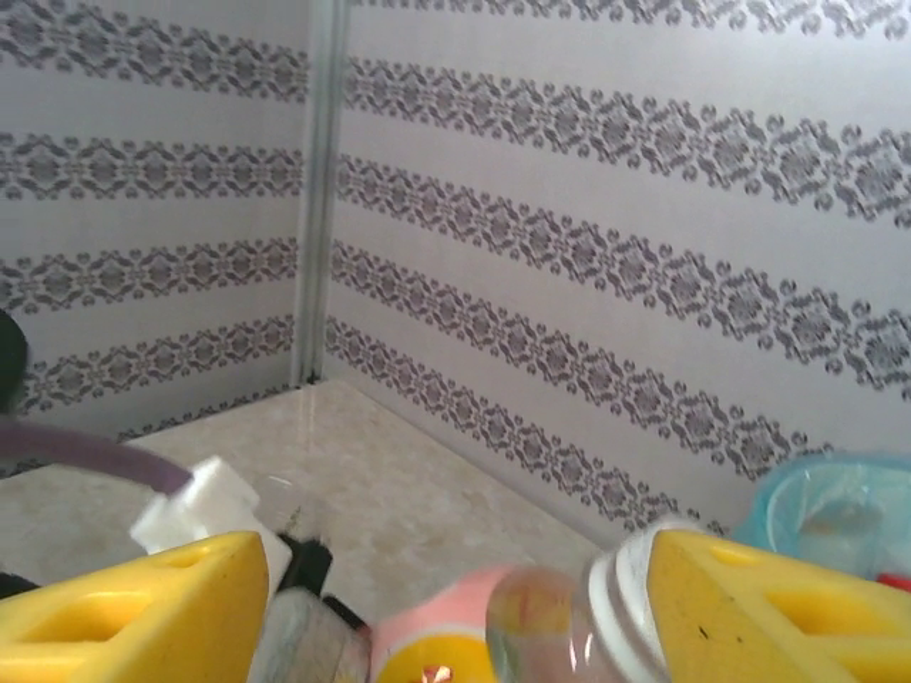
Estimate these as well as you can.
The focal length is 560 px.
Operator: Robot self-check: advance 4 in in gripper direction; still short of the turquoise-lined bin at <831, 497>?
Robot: Yep
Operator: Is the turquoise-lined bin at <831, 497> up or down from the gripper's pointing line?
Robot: Down
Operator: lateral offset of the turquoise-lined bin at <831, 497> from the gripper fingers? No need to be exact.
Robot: 24 cm to the right
